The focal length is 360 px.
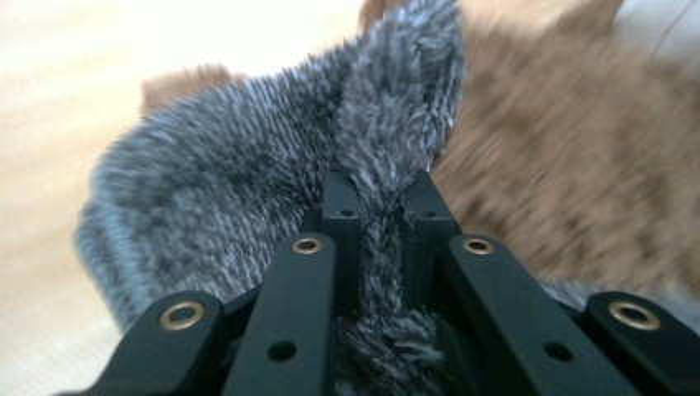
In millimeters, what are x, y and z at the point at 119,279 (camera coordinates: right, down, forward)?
(-69, 25, 108)

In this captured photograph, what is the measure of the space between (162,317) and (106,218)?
7.5 cm

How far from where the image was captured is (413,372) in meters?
0.080

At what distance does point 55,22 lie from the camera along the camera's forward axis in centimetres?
25.5

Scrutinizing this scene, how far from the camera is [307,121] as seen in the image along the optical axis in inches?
5.06

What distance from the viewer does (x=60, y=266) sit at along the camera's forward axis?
17.4 cm

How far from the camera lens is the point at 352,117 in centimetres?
10.4

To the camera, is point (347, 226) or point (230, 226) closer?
point (347, 226)

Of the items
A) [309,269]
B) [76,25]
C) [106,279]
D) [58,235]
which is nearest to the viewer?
[309,269]

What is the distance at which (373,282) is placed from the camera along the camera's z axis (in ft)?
0.298

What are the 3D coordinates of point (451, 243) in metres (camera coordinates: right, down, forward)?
(0.022, 0.010, 0.078)

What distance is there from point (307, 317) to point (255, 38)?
0.844 feet

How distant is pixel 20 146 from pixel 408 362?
247mm

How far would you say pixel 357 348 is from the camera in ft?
0.280

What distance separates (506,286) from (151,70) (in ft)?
0.857

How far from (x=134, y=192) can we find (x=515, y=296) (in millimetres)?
119

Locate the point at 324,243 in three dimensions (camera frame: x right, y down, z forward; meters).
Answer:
(-0.005, 0.010, 0.078)

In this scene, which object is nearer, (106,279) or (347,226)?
(347,226)

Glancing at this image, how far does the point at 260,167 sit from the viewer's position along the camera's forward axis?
0.128 meters

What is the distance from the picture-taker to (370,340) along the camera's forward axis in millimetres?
85

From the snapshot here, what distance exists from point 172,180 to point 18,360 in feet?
0.375

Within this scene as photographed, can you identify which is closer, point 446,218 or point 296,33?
point 446,218

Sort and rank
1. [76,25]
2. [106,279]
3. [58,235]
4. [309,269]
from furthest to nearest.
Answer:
1. [76,25]
2. [58,235]
3. [106,279]
4. [309,269]
